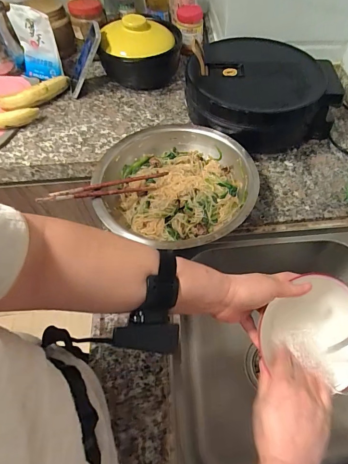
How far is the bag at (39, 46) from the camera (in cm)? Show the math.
Edges: (23, 5), (46, 79)
True span ≈ 18.9 cm
Span in the image = √((46 − 23)² + (79 − 5)²) = 77 px
Focal length ≈ 320 px
Distance from the camera = focal length × true span ÷ span in the image = 320 × 18.9 ÷ 77 = 78.5 cm
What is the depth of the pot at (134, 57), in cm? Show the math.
Edges: (97, 52), (180, 52)
True span ≈ 20.5 cm
Span in the image = 180 − 97 = 83 px
Distance from the camera = focal length × true span ÷ span in the image = 320 × 20.5 ÷ 83 = 79.0 cm
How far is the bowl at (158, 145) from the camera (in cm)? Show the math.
Edges: (91, 183), (259, 183)
True span ≈ 31.0 cm
Span in the image = 259 − 91 = 168 px
Distance from the camera = focal length × true span ÷ span in the image = 320 × 31.0 ÷ 168 = 59.0 cm
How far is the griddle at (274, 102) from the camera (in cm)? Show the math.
Edges: (185, 92), (344, 92)
True span ≈ 35.9 cm
Span in the image = 344 − 185 = 159 px
Distance from the camera = focal length × true span ÷ span in the image = 320 × 35.9 ÷ 159 = 72.3 cm
